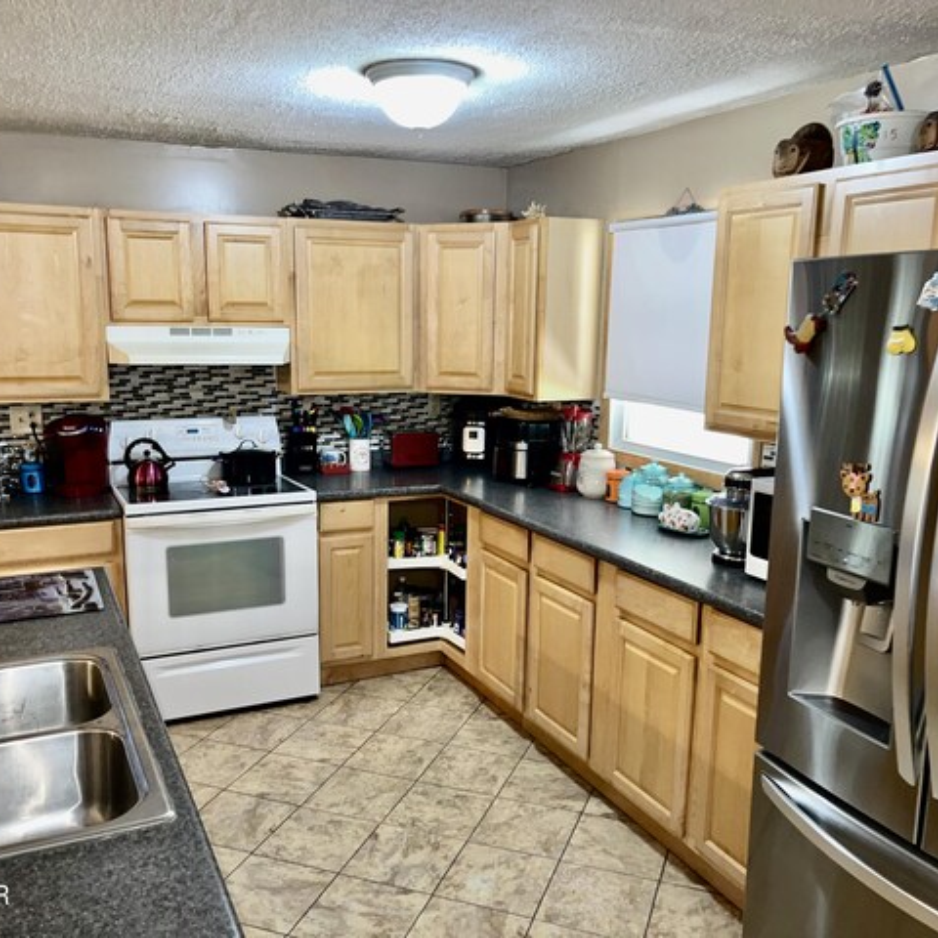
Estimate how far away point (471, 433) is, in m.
4.203
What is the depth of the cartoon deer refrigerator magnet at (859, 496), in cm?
167.1
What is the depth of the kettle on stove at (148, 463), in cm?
359.4
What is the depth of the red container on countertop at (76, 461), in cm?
356.8
